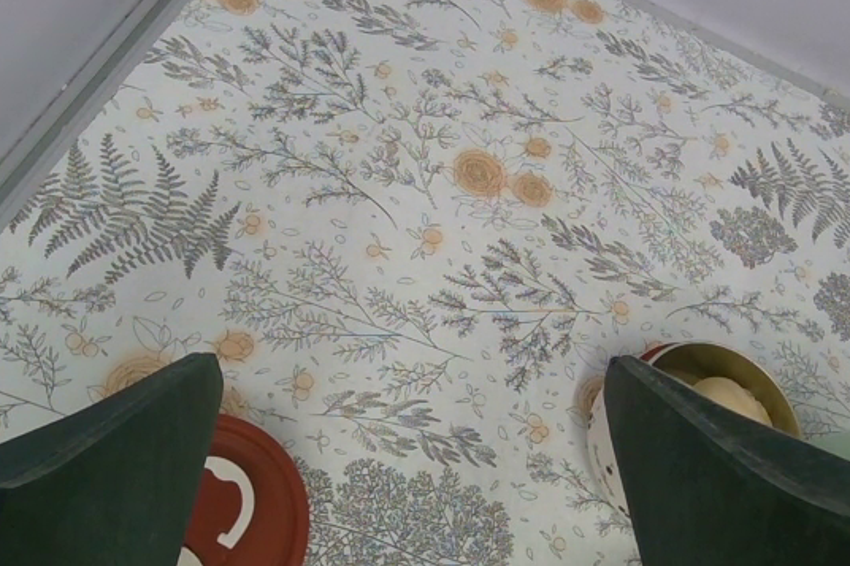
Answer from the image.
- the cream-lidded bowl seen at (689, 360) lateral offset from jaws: right by 0.162 meters
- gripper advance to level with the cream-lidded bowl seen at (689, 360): 0.146 meters
